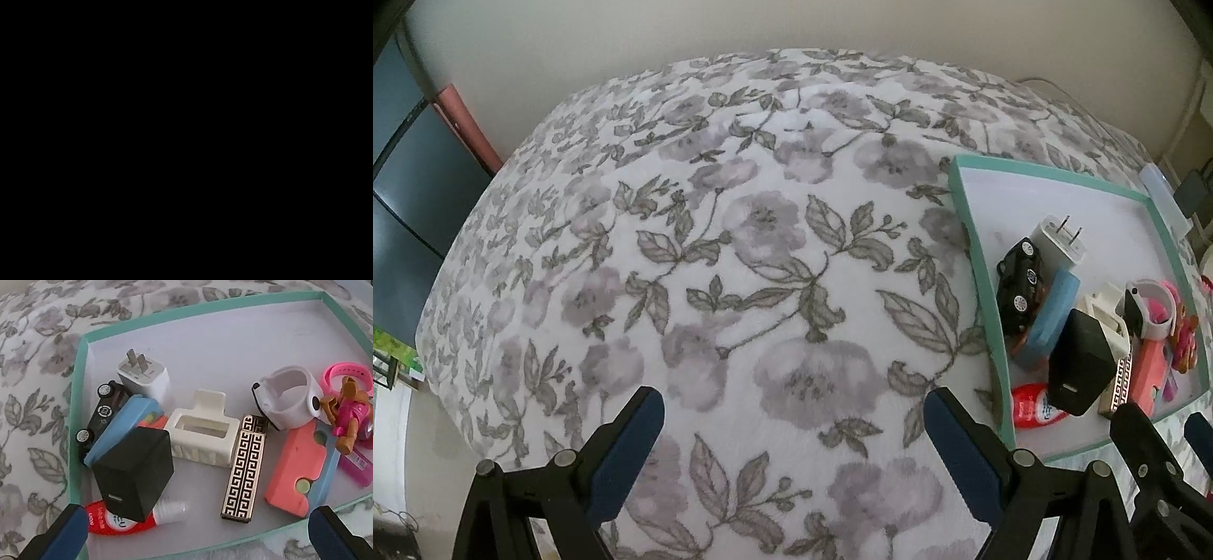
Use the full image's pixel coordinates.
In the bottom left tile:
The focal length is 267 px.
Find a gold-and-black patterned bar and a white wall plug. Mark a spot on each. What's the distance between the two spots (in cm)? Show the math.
Gold-and-black patterned bar: at (245, 467), depth ~ 18.2 cm
White wall plug: at (144, 376), depth ~ 19.9 cm
Gap across the image ~ 10.0 cm
Depth gap = 19.9 - 18.2 = 1.7 cm
Total distance = sqrt(gap across the image**2 + depth gap**2) = sqrt(10.0**2 + 1.7**2) = 10.1 cm
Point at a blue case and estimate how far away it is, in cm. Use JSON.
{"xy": [122, 428], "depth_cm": 18.0}
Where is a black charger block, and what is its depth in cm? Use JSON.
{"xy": [136, 472], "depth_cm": 14.1}
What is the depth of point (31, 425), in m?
0.24
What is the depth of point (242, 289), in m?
0.32
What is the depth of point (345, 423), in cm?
15.8
